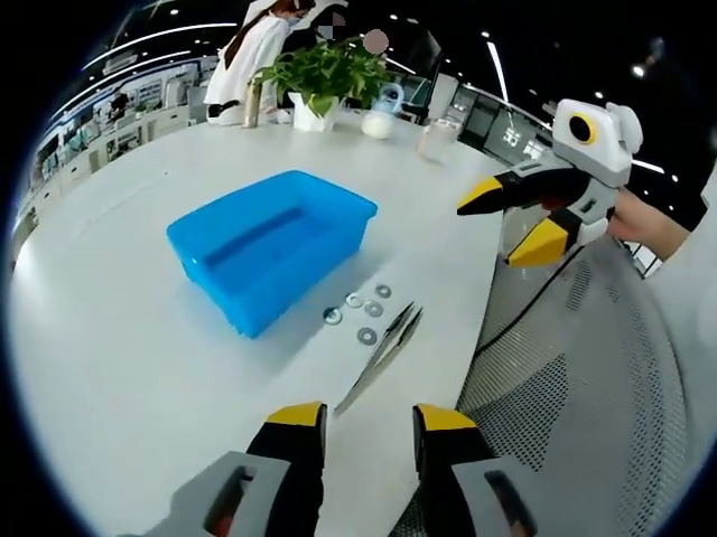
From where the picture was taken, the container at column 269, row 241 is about 23 cm away.
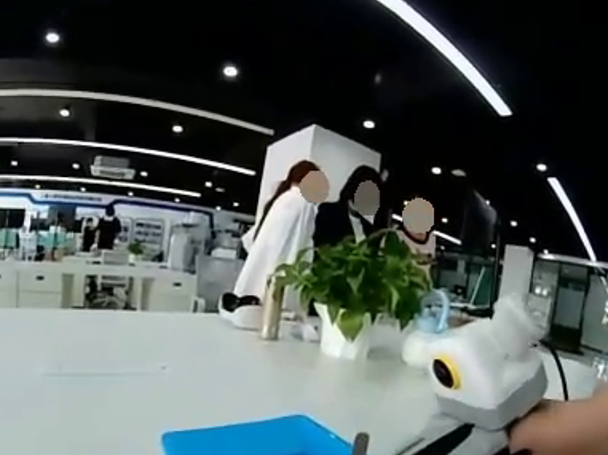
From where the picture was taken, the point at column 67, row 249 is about 403 cm away.
